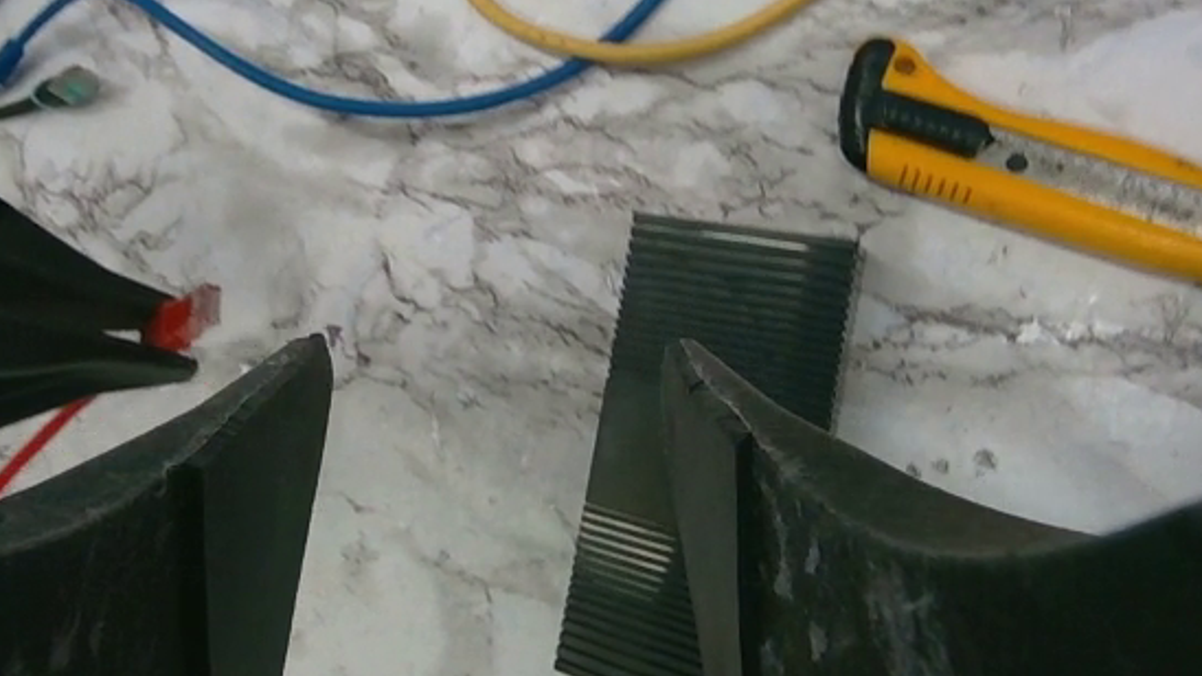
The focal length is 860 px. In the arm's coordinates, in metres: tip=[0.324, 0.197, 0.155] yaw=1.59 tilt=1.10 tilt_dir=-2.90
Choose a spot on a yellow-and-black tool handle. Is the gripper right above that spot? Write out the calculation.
Yellow-and-black tool handle: pixel (1097, 192)
Spot straight below the gripper: (688, 378)
Gap right in the picture ≈ 0.116 m
Gap up in the picture ≈ 0.046 m
Picture right, in the arm's axes = (cos(yaw), sin(yaw)) = (cos(1.59), sin(1.59)) = (-0.019, 1.000)
Picture up, in the arm's axes = (-sin(yaw), cos(yaw)) = (-1.000, -0.019)
Move = gap right * picture right + gap up * picture up = 0.116 * (-0.019, 1.000) + 0.046 * (-1.000, -0.019) = (-0.048, 0.115) m
New position = tip + move = (0.324, 0.197) + (-0.048, 0.115) = (0.276, 0.312) m
Distance to move = sqrt((-0.048)^2 + 0.115^2) = 0.125 m
Lined up (within 0.02 m)? 0.125 >= 0.02, so no
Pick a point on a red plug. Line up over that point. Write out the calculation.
Red plug: pixel (180, 319)
Spot straight below the gripper: (688, 378)
Gap right in the picture ≈ -0.130 m
Gap up in the picture ≈ 0.018 m
Picture right, in the arm's axes = (cos(yaw), sin(yaw)) = (cos(1.59), sin(1.59)) = (-0.019, 1.000)
Picture up, in the arm's axes = (-sin(yaw), cos(yaw)) = (-1.000, -0.019)
Move = gap right * picture right + gap up * picture up = -0.130 * (-0.019, 1.000) + 0.018 * (-1.000, -0.019) = (-0.016, -0.130) m
New position = tip + move = (0.324, 0.197) + (-0.016, -0.130) = (0.308, 0.067) m
Distance to move = sqrt((-0.016)^2 + (-0.130)^2) = 0.131 m
Lined up already (within 0.02 m)? 0.131 >= 0.02, so no
